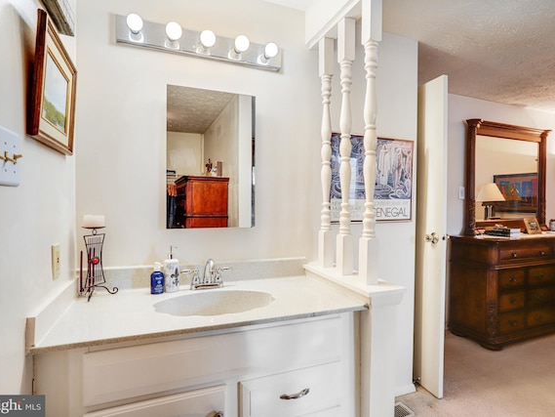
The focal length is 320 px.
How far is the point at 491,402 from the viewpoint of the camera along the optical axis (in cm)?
198

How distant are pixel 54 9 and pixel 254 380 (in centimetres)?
141

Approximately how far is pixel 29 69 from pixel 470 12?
2.12 metres

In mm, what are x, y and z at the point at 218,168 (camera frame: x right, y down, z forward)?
(-306, -210, 1686)

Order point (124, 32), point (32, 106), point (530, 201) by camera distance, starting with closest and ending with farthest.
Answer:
point (32, 106) → point (124, 32) → point (530, 201)

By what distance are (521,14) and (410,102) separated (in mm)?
728

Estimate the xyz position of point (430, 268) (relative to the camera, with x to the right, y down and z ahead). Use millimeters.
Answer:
(1043, 405, 2122)

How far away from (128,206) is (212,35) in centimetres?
94

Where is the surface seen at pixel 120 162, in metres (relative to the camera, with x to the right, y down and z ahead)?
(-0.74, -0.22, 1.54)

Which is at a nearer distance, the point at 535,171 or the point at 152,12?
the point at 152,12

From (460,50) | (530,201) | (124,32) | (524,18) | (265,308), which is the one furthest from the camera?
(530,201)

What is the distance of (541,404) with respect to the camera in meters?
1.96

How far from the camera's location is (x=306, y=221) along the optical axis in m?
1.86

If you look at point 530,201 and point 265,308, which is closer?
point 265,308

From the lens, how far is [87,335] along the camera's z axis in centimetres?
100

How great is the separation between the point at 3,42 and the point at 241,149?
1049mm

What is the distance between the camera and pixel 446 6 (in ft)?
5.68

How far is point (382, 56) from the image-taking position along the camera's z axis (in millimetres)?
2016

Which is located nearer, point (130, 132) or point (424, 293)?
point (130, 132)

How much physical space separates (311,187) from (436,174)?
2.92 feet

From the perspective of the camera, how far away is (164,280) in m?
1.50

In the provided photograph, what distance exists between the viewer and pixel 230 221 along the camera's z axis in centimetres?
170

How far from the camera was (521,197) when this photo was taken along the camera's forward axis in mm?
3451
